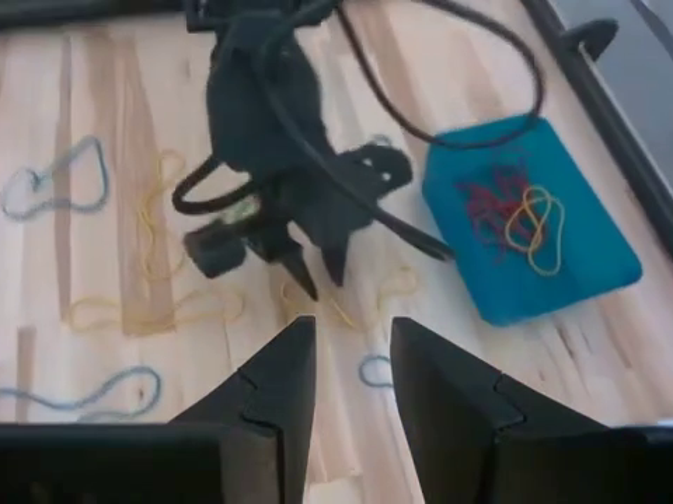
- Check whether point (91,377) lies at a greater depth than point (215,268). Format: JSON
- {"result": true}
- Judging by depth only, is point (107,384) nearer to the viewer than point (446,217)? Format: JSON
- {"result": true}
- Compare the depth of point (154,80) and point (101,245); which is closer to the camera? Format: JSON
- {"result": "point (101,245)"}
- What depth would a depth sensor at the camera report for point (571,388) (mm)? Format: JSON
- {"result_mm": 409}
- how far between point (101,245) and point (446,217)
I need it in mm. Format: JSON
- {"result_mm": 328}
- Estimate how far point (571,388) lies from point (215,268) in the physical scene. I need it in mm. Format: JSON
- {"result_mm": 326}
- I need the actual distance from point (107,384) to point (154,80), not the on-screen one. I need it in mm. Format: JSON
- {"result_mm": 340}
